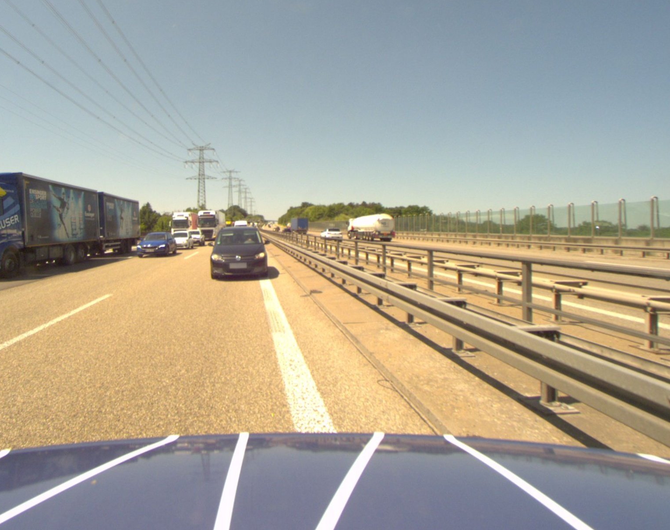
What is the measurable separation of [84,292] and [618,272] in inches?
770

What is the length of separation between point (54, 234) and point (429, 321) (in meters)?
17.0

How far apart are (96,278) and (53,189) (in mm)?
5600

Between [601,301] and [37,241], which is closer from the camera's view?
[601,301]

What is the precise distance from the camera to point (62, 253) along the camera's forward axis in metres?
16.0

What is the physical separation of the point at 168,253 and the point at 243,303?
15.4m

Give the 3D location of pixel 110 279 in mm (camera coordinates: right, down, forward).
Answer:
(-8022, 555, 12798)

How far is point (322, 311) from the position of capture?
7733 millimetres

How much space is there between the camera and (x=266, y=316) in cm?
751

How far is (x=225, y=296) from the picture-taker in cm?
963

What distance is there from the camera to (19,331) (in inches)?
237

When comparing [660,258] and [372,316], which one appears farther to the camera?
[660,258]

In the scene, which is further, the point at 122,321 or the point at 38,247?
the point at 38,247

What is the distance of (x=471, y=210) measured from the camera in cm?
4739

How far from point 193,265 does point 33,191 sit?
7352 mm

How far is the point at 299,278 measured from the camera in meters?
12.2

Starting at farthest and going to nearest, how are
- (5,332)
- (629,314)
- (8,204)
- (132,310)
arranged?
(8,204)
(132,310)
(5,332)
(629,314)

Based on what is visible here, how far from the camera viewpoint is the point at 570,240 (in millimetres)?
34196

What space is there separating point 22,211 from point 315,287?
11.6 m

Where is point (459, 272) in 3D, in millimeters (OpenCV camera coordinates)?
(2591, 127, 9922)

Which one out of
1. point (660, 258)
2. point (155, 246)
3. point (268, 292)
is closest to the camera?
point (268, 292)

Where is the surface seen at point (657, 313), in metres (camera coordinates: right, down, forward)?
(3.57, 0.52, 5.69)

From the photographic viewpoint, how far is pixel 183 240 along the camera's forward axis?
95.1ft
